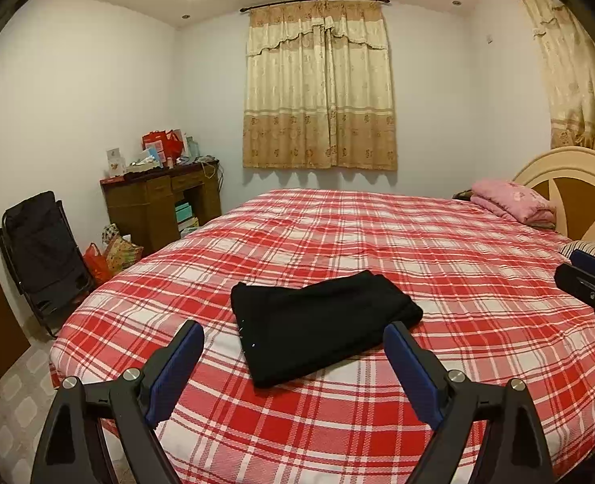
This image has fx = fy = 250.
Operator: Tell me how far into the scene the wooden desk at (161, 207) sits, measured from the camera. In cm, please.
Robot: Maybe 169.7 centimetres.
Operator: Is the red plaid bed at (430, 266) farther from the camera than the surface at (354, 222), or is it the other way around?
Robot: My answer is the surface at (354, 222).
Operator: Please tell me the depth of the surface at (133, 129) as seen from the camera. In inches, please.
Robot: 70.5 inches.
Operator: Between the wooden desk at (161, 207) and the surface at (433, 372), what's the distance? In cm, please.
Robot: Just about 199.1 centimetres.
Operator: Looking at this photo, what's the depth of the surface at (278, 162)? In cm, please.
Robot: Maybe 234.9 centimetres.
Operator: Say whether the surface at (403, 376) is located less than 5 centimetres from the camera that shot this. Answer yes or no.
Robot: No.
